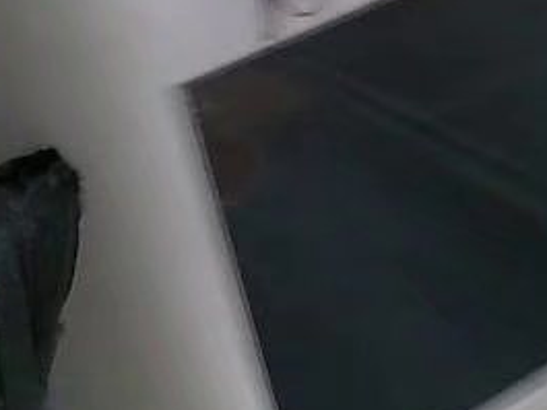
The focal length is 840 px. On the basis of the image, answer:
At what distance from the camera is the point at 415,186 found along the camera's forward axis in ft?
1.241

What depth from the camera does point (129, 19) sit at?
100mm

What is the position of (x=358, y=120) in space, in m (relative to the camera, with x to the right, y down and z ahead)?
(0.043, -0.046, 0.433)

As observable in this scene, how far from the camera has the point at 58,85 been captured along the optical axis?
0.321ft

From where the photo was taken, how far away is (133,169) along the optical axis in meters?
0.105

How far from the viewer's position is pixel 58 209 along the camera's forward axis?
93 mm

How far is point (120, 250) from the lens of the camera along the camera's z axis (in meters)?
0.107

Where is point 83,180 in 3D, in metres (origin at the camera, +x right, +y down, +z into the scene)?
(-0.024, -0.003, 0.101)

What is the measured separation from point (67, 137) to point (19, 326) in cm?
2.7

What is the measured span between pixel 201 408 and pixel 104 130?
0.153 feet

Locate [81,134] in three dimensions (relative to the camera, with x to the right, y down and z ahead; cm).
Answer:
(-2.4, -0.9, 10.0)

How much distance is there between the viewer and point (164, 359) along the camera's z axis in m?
0.118

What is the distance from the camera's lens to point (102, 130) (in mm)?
101

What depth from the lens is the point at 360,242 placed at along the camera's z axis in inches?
13.83
